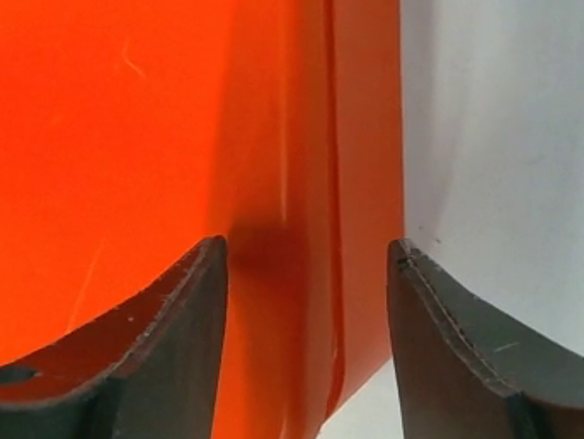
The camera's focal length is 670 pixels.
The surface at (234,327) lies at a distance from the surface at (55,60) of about eight centimetres.
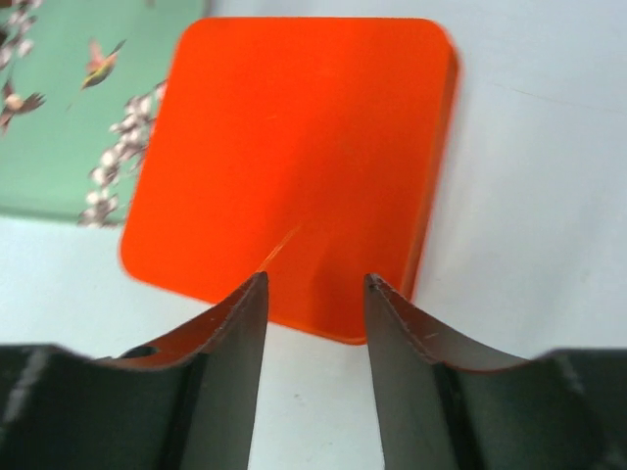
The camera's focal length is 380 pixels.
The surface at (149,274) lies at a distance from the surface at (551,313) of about twenty-five centimetres.
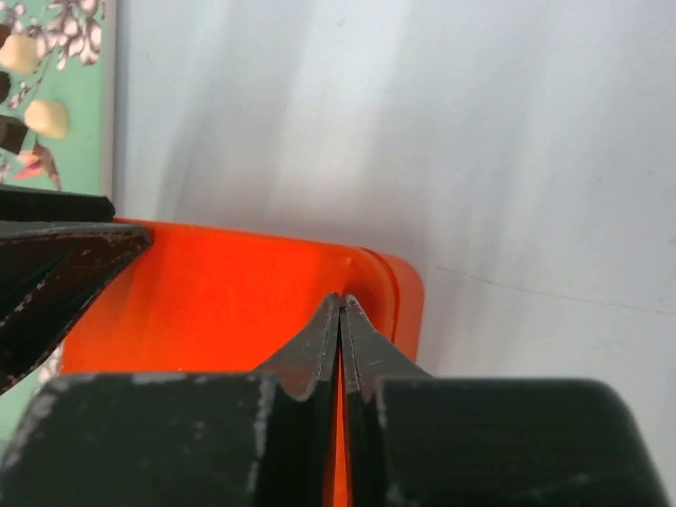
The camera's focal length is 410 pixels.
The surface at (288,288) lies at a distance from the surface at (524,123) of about fourteen centimetres.
